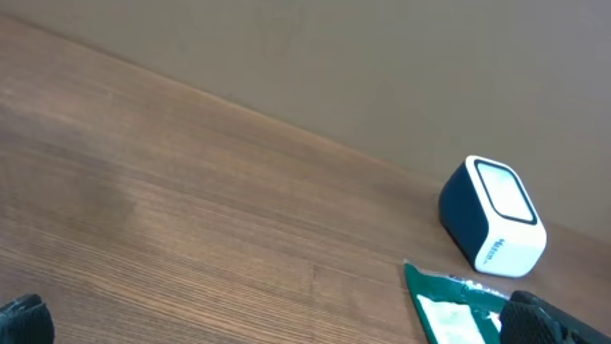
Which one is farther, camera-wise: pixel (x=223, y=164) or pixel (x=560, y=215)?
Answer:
Pixel (x=560, y=215)
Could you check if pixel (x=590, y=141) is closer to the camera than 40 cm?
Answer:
No
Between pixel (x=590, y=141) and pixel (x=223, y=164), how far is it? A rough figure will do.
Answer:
52 cm
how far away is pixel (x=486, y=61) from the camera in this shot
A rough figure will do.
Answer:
58 cm
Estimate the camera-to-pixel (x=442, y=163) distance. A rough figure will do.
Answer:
66 cm
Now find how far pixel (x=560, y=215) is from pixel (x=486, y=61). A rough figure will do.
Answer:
29 cm
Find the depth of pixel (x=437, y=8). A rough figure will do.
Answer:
55 cm
